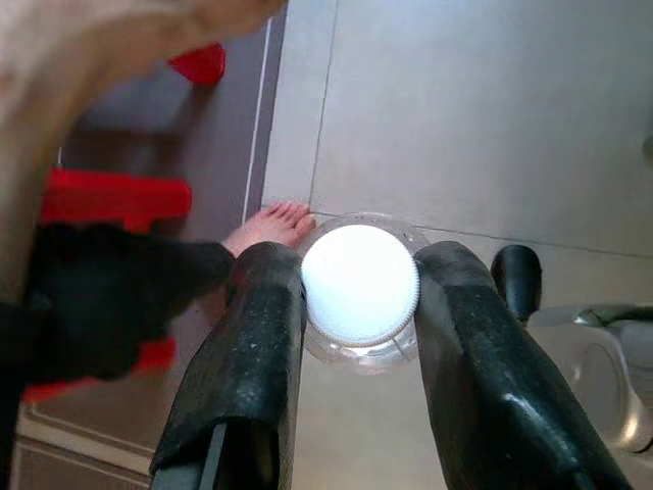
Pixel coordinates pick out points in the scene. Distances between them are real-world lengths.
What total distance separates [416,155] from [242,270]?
0.613 meters

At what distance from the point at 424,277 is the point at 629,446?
0.883 ft

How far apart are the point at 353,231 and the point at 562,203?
619mm

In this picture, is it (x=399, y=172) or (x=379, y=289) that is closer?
(x=379, y=289)

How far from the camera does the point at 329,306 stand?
3.62 inches

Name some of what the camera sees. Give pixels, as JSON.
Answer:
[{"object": "small clear water bottle", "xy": [359, 283]}]

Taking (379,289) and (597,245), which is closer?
(379,289)

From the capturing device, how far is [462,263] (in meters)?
0.081

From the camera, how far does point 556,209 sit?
615mm

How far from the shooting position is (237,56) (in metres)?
0.732

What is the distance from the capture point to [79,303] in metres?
0.256

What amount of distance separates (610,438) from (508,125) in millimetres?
484

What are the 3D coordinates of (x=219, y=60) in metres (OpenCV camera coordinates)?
(-0.191, -0.317, 0.717)

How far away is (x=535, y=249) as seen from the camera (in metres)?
0.620

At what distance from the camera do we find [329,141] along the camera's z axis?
694 millimetres

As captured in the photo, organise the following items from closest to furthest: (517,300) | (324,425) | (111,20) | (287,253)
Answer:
(287,253), (111,20), (517,300), (324,425)

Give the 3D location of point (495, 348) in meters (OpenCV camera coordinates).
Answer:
(0.024, 0.015, 0.061)

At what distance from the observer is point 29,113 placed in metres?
0.227
